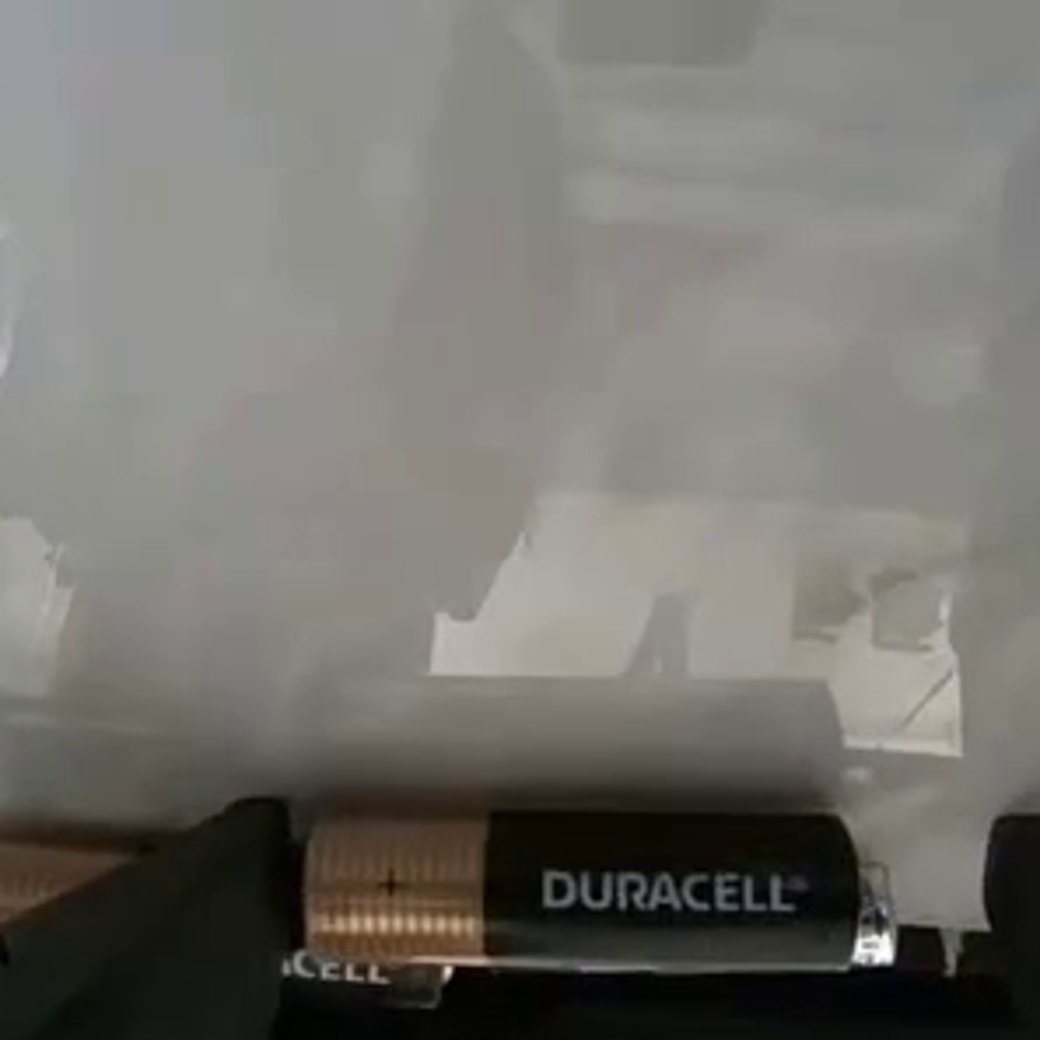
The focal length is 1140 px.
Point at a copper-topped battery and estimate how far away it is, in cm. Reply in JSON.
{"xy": [390, 870], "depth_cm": 9.8}
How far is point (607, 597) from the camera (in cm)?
7.3
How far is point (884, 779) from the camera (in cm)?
9.4
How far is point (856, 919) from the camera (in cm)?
9.6
